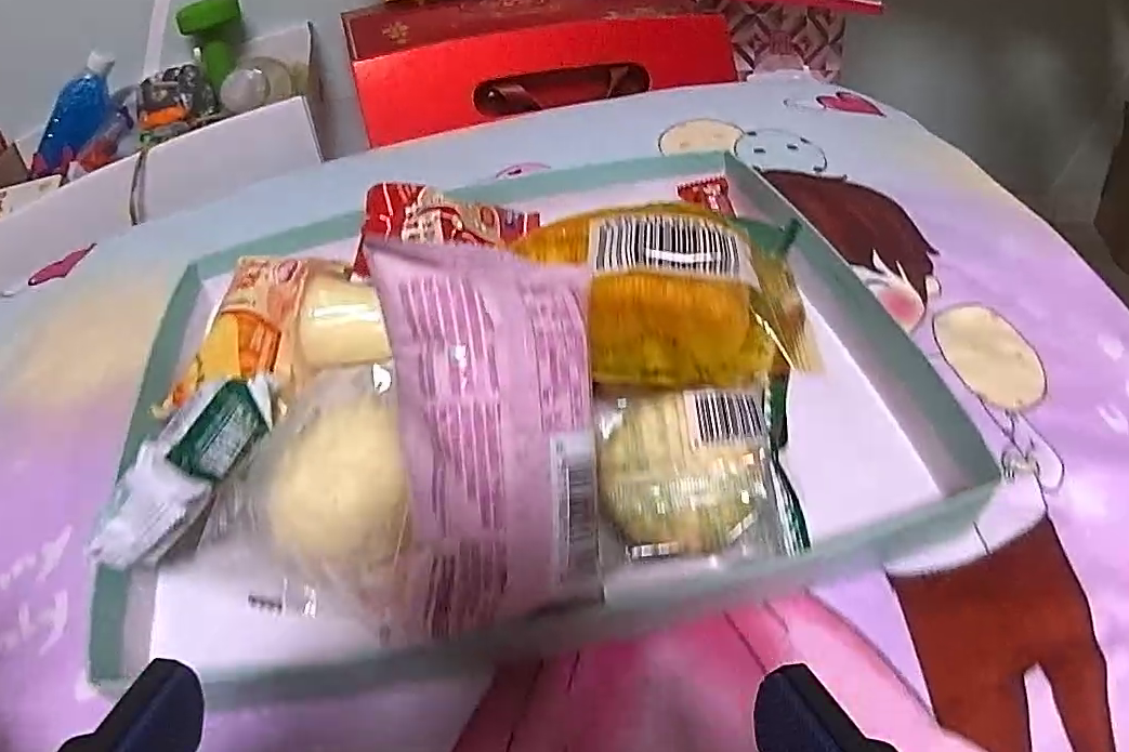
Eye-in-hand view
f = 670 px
Is more or less of the tray at (891, 471) found on the photo's left half than on its right half? less
If this photo were mirrored left to right, would the part of the tray at (891, 471) end up on the left half? yes
